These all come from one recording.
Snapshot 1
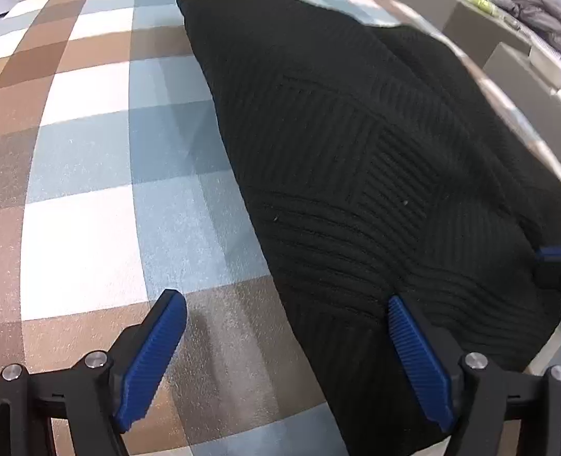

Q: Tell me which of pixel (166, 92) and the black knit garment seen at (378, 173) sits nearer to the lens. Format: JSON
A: {"result": "black knit garment seen at (378, 173)"}
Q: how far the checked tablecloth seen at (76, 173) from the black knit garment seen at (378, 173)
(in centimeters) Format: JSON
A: {"result_cm": 16.3}
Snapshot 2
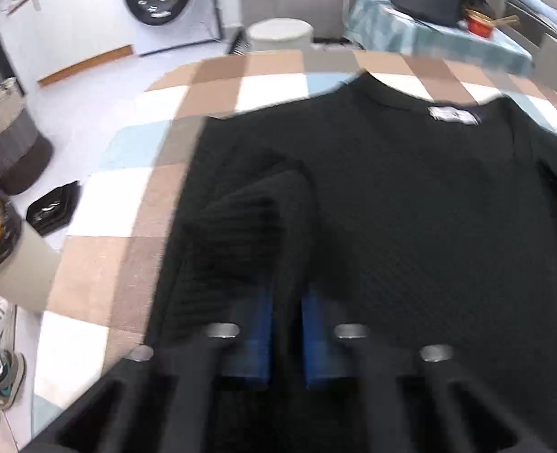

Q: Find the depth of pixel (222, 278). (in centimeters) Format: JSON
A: {"result_cm": 13.8}
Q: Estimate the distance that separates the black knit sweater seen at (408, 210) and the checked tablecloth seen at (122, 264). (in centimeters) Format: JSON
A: {"result_cm": 18.2}
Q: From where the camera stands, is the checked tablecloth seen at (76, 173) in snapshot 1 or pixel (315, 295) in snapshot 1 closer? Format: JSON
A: {"result": "pixel (315, 295) in snapshot 1"}
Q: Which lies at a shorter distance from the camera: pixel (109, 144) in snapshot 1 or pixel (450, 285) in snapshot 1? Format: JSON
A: {"result": "pixel (450, 285) in snapshot 1"}
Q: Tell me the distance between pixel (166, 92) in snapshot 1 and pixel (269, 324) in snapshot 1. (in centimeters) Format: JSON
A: {"result_cm": 17.1}
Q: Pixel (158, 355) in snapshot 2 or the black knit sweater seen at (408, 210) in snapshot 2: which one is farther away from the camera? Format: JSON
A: {"result": "black knit sweater seen at (408, 210) in snapshot 2"}
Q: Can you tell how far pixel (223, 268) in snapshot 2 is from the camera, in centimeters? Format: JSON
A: {"result_cm": 14.0}
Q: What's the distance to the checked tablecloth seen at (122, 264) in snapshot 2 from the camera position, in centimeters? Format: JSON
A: {"result_cm": 15.8}
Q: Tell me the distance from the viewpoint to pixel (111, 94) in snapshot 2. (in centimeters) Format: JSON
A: {"result_cm": 123.1}
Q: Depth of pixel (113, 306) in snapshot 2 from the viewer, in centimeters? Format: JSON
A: {"result_cm": 14.4}
